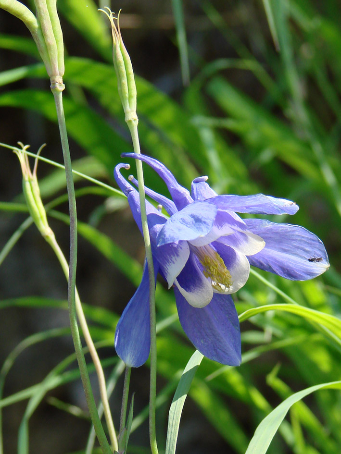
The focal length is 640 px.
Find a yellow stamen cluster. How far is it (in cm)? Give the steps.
Pixel: (214, 268)
Edges: (201, 246), (227, 289)
Span in the image = √((227 - 201)² + (289 - 246)²) = 50 px
True span ≈ 1.3 cm
Depth = focal length · true span / span in the image = 640 · 1.3 / 50 = 16.6 cm
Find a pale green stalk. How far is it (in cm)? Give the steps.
Pixel: (88, 343)
Edges: (54, 235), (117, 448)
Span in the image = √((117 - 54)² + (448 - 235)²) = 222 px
True span ≈ 5.3 cm
Depth = focal length · true span / span in the image = 640 · 5.3 / 222 = 15.3 cm
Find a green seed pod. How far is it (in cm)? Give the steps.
Pixel: (122, 69)
Edges: (108, 7), (133, 121)
Span in the image = √((133 - 108)² + (121 - 7)²) = 117 px
True span ≈ 2.6 cm
Depth = focal length · true span / span in the image = 640 · 2.6 / 117 = 14.2 cm
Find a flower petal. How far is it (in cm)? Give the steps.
Pixel: (135, 325)
Edges: (128, 365), (145, 262)
Span in the image = √((145 - 128)² + (365 - 262)²) = 104 px
True span ≈ 2.3 cm
Depth = focal length · true span / span in the image = 640 · 2.3 / 104 = 14.2 cm
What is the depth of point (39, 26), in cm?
13.9
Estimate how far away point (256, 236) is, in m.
0.153
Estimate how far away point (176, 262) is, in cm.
14.7
